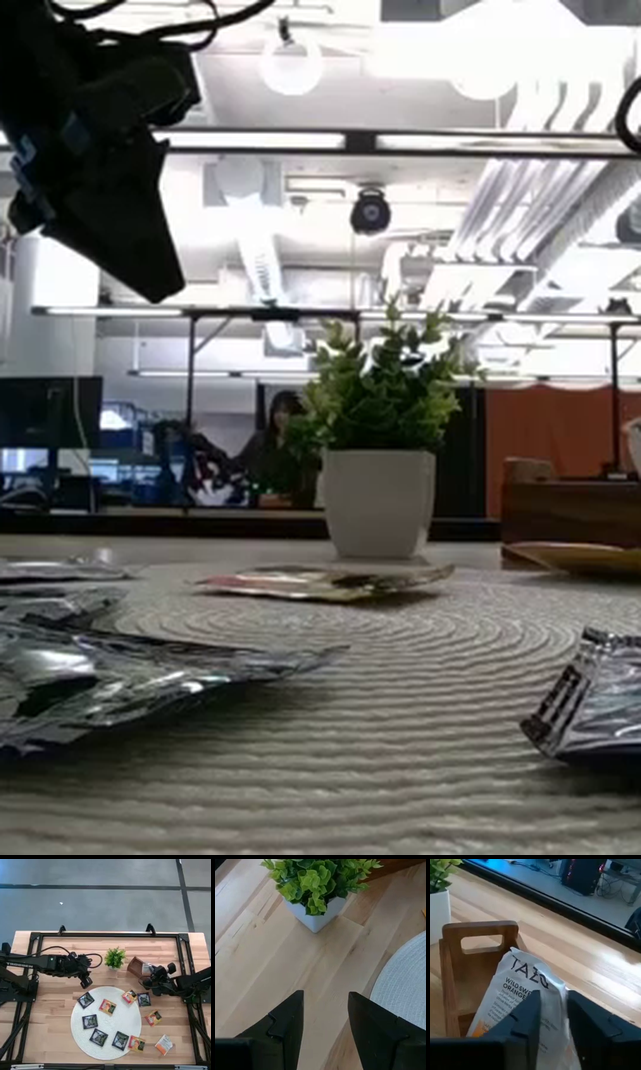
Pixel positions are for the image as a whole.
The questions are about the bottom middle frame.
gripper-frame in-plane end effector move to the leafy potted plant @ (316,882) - Left: 0.007 m, up: 0.068 m
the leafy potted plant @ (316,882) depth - 0.170 m
